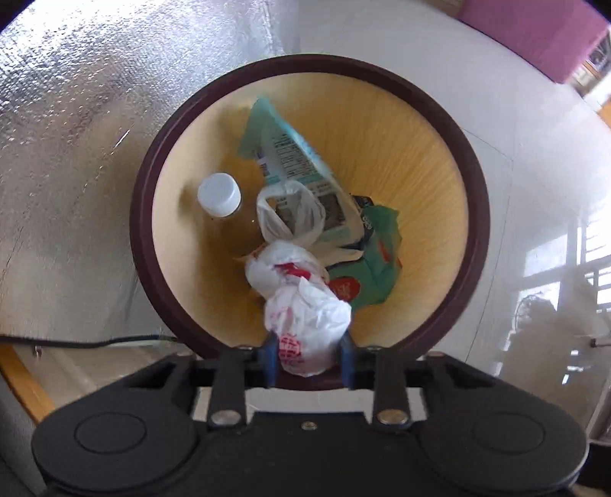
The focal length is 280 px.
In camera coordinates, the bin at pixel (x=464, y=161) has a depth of 7 inches.
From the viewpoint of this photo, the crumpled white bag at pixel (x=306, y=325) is 5 inches away.
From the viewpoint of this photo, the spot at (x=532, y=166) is 31 inches away.
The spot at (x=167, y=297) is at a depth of 6 inches.
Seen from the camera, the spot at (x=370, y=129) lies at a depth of 9 inches.
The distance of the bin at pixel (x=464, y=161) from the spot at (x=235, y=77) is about 7 inches.
